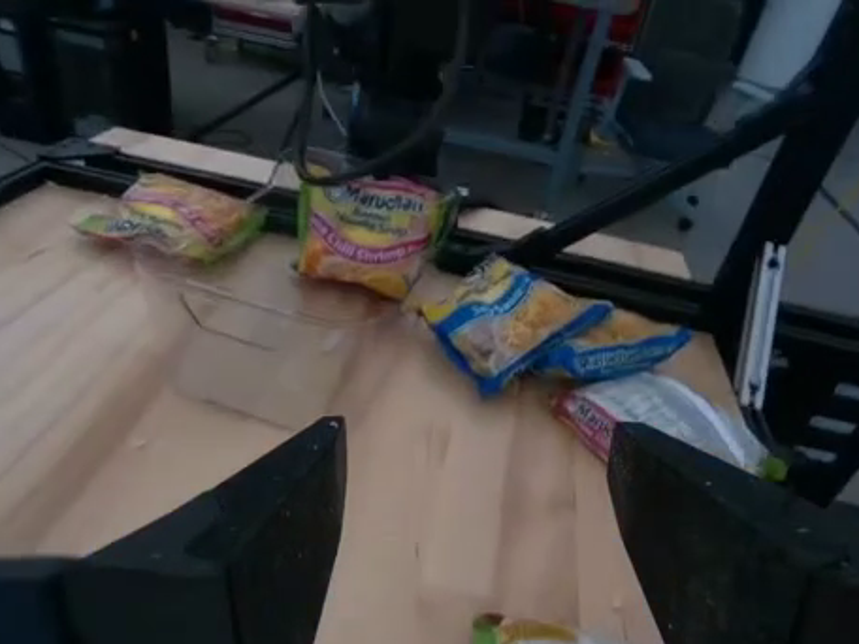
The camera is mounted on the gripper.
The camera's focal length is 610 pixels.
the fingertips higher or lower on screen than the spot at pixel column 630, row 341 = lower
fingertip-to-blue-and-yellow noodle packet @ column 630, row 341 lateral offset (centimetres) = 15 to the right
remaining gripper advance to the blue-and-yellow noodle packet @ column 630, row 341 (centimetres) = 38
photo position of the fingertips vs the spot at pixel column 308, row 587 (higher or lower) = higher
